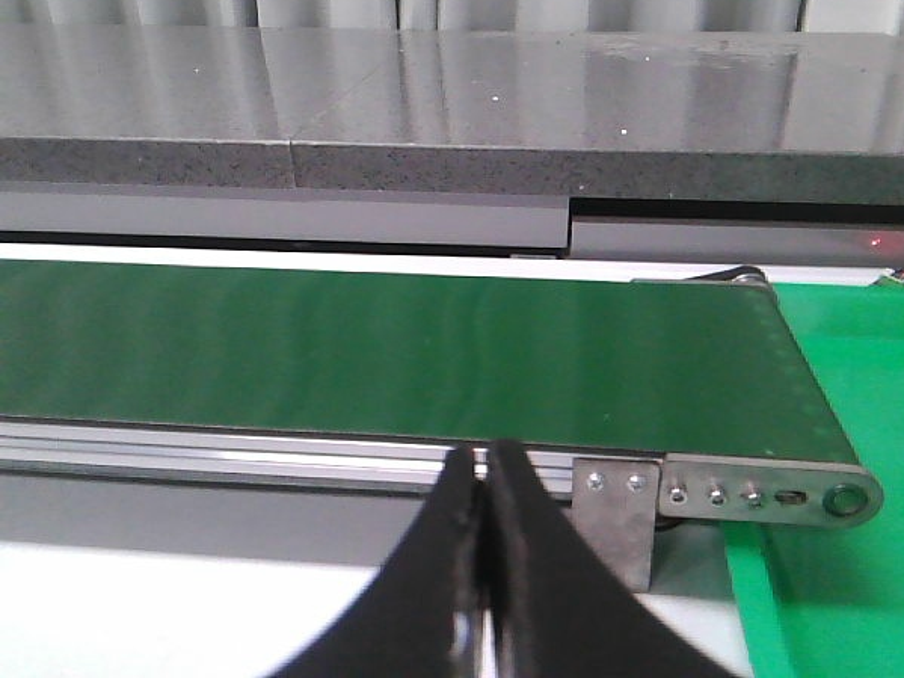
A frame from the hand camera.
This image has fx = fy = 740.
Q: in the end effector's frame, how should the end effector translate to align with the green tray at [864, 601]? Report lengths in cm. 15.3 cm right, 14.9 cm down.
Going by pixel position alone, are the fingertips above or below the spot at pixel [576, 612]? Above.
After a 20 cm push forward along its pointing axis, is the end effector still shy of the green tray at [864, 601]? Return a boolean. False
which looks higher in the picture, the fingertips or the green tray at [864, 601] The fingertips.
